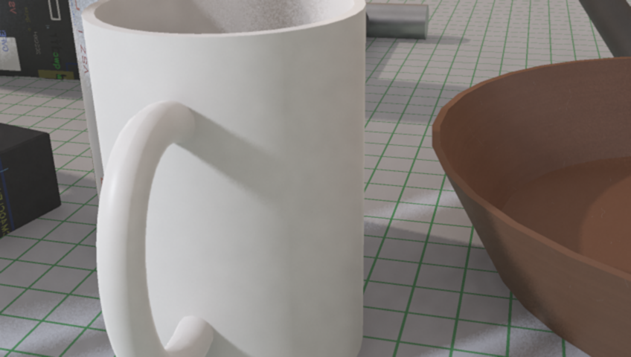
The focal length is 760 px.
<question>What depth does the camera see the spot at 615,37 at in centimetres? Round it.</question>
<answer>41</answer>
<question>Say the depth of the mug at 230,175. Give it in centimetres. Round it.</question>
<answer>18</answer>
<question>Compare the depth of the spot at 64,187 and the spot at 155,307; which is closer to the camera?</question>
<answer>spot at 155,307</answer>
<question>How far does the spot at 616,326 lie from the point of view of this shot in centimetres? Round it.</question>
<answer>21</answer>
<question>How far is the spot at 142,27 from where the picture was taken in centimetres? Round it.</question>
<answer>22</answer>
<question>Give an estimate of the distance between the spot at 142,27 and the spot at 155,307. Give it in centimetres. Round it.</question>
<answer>8</answer>
